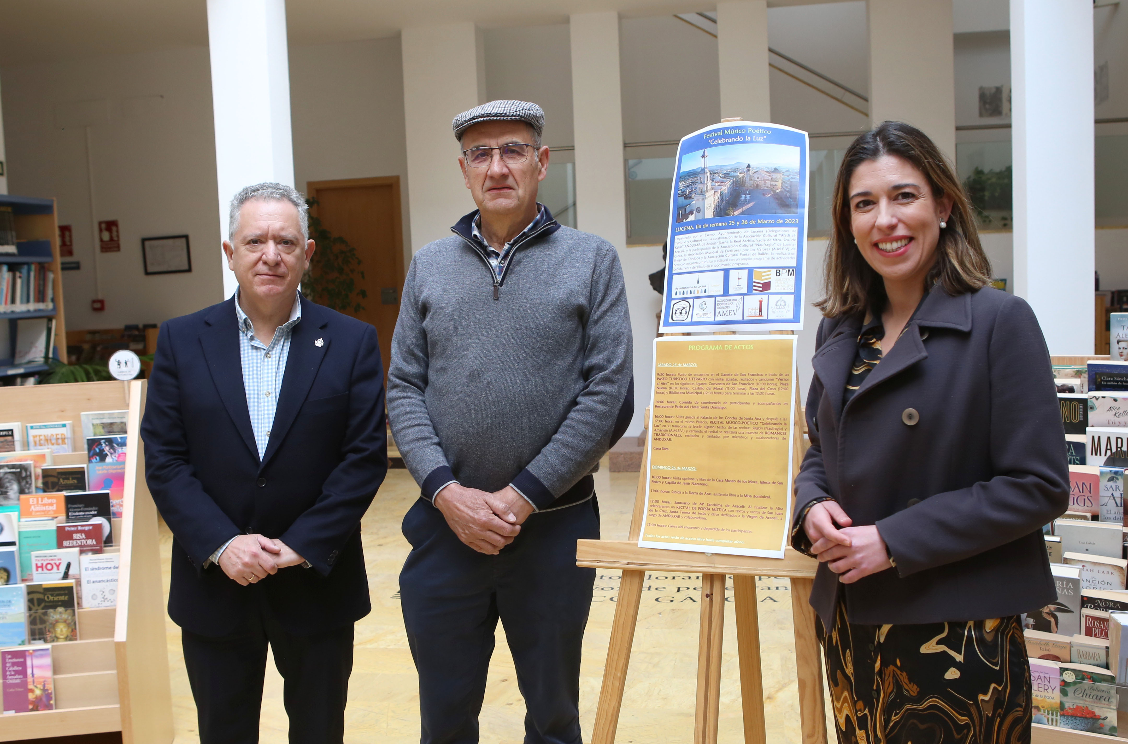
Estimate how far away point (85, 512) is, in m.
2.518
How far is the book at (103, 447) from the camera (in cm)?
258.2
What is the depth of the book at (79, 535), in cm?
250.6
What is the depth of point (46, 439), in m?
2.613
